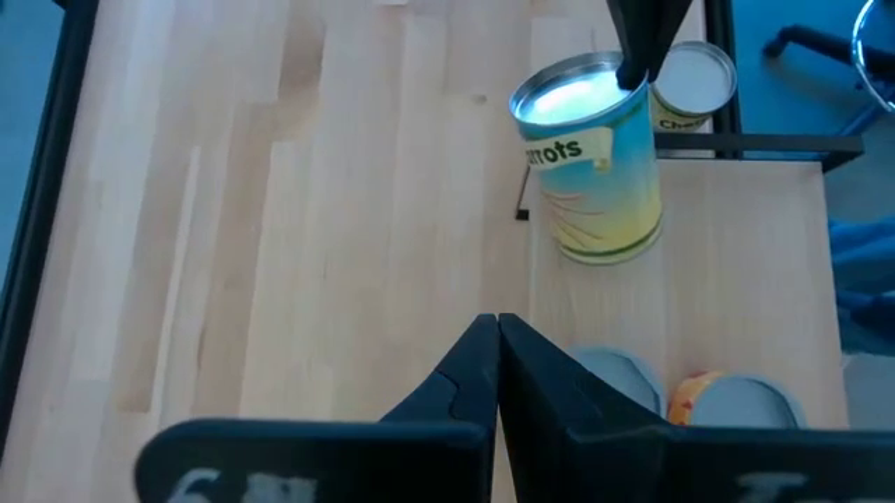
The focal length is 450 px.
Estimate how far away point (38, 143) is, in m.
0.498
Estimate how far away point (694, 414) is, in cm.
25.9
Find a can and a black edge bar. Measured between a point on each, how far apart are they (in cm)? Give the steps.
Can: at (582, 118), depth ≈ 20.9 cm
Black edge bar: at (20, 291), depth ≈ 47.1 cm
Gap in the image plane ≈ 52.4 cm
Depth gap = 47.1 − 20.9 = 26.2 cm
Straight-line distance = √(gap in the image plane² + depth gap²) = √(52.4² + 26.2²) = 58.6 cm
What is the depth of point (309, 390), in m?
0.449
